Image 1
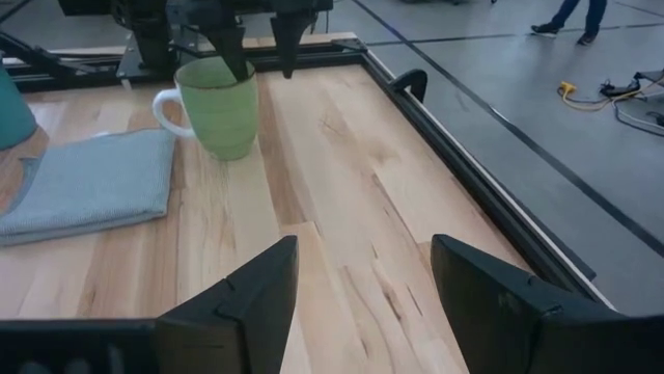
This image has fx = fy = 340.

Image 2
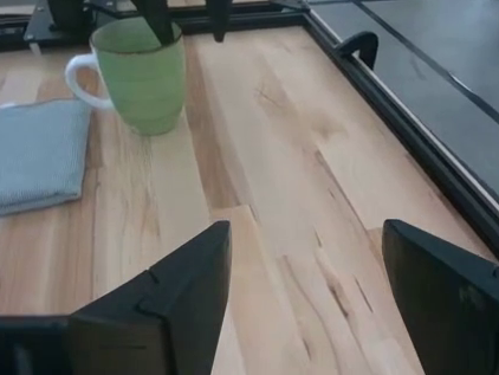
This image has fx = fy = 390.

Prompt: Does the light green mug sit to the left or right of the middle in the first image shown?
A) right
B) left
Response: B) left

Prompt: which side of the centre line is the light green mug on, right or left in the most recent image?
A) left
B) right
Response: A) left

